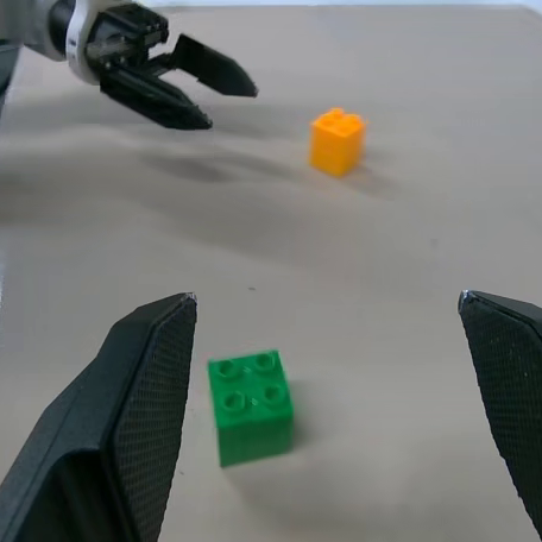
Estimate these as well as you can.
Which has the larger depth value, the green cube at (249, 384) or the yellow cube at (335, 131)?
The yellow cube.
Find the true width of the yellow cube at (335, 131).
4.1 centimetres.
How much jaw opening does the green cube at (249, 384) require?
3.1 centimetres.
